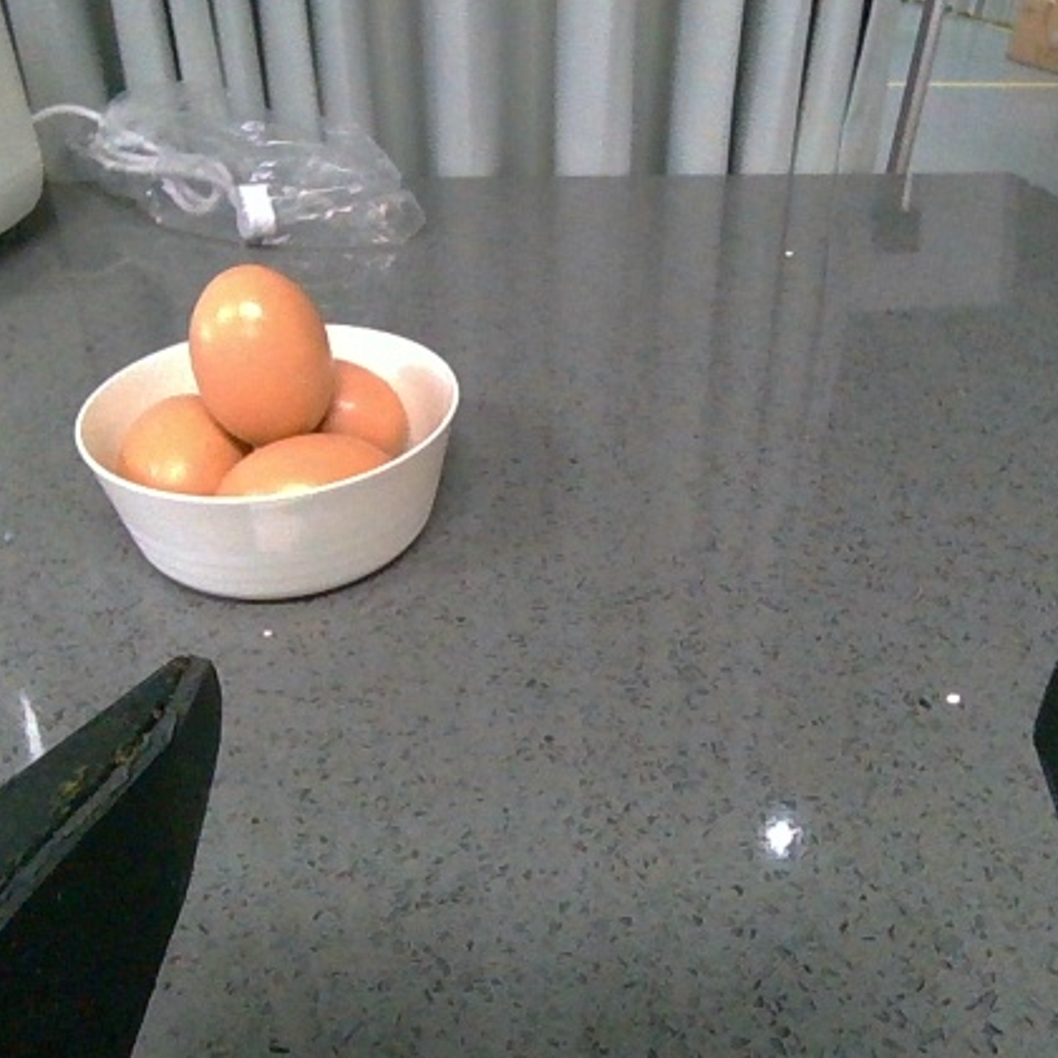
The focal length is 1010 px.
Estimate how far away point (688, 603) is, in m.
0.311
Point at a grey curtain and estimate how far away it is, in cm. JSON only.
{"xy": [482, 1], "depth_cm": 69.3}
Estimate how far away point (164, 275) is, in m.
0.564
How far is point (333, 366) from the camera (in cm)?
32.8
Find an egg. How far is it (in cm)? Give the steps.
Location: (258, 353)
Edge pixels: (238, 265), (281, 436)
Apparent size = sqrt((281 - 238)**2 + (436 - 265)**2) = 176 px
Actual size ~ 5.4 cm
Distance from the camera = focal length * actual size / apparent size = 1010 * 5.4 / 176 = 31.0 cm
